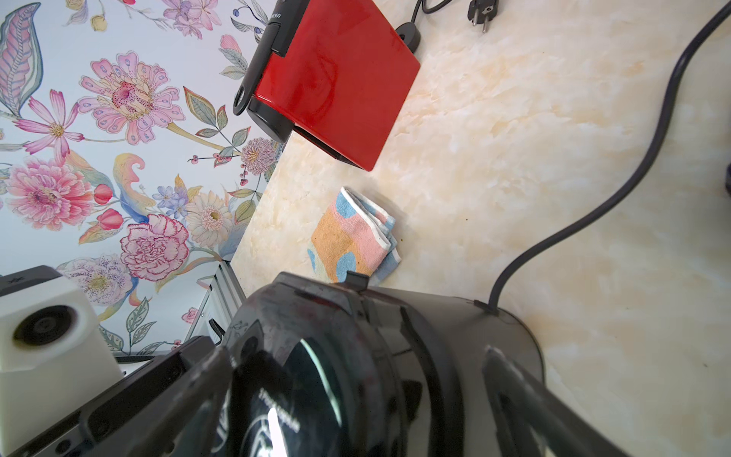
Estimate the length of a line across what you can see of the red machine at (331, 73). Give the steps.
Actual size ≈ 21.4 cm
Edges: (260, 40), (402, 106)
Size in the image = √((402 - 260)² + (106 - 40)²) = 157 px
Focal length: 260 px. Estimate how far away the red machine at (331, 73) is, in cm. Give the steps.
Depth = focal length · actual size / size in the image = 260 · 21.4 / 157 = 35.4 cm
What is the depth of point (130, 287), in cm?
60.3
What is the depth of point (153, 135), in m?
0.532
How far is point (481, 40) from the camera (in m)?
0.345
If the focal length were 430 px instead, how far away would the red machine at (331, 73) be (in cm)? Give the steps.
Depth = focal length · actual size / size in the image = 430 · 21.4 / 157 = 58.6 cm
